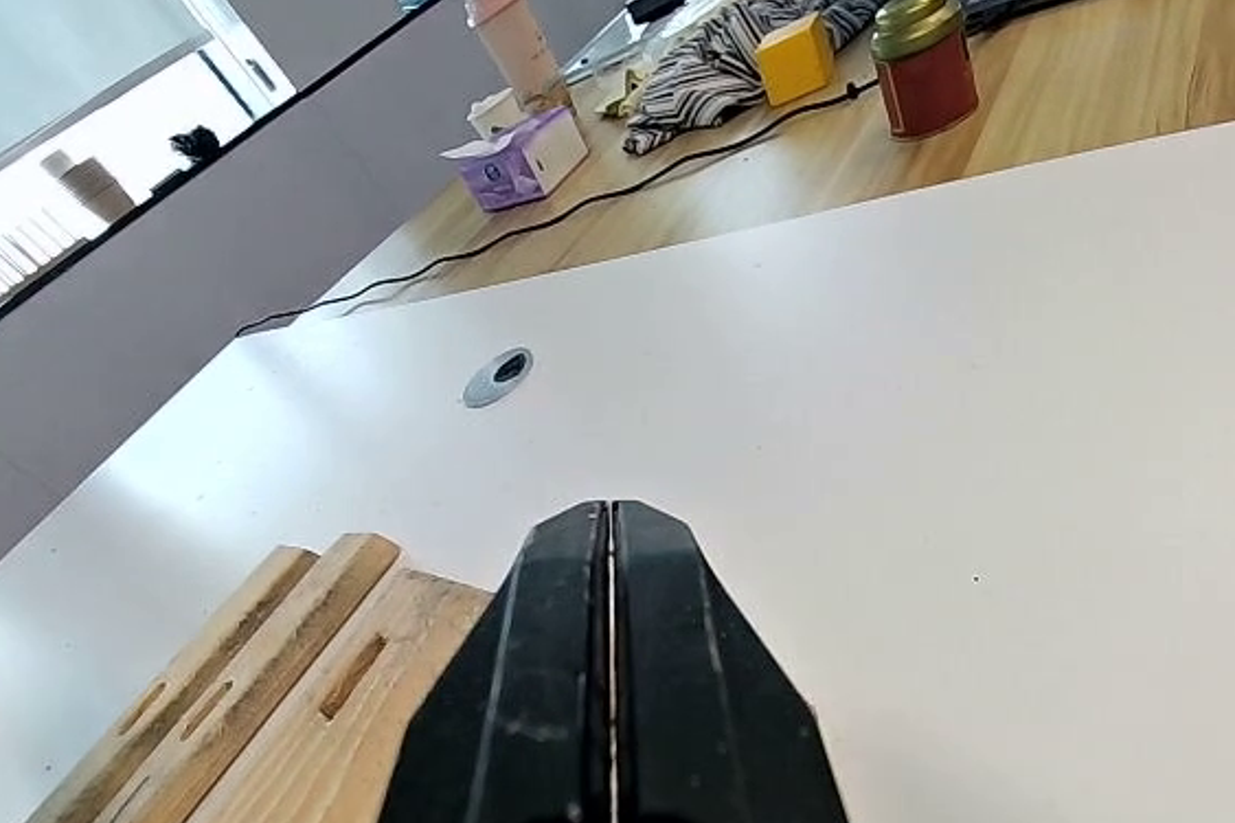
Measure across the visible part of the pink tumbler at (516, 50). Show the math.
Physical size: about 7.8 cm
Edges: (494, 60), (544, 38)
Apparent size = sqrt((544 - 494)^2 + (60 - 38)^2) = 55 px
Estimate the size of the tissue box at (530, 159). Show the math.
Physical size: about 15.1 cm
Edges: (466, 185), (582, 139)
Apparent size = sqrt((582 - 466)^2 + (185 - 139)^2) = 125 px
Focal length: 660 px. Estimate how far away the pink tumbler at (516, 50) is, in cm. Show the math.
Depth = focal length * physical size / apparent size = 660 * 7.8 / 55 = 93.6 cm
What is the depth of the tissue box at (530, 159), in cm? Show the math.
Depth = focal length * physical size / apparent size = 660 * 15.1 / 125 = 79.7 cm
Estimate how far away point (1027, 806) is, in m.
0.159
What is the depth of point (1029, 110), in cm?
38.4
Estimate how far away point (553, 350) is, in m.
0.459
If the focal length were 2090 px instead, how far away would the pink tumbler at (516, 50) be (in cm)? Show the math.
Depth = focal length * physical size / apparent size = 2090 * 7.8 / 55 = 296.4 cm
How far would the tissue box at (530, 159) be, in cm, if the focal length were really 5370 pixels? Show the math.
Depth = focal length * physical size / apparent size = 5370 * 15.1 / 125 = 648.7 cm
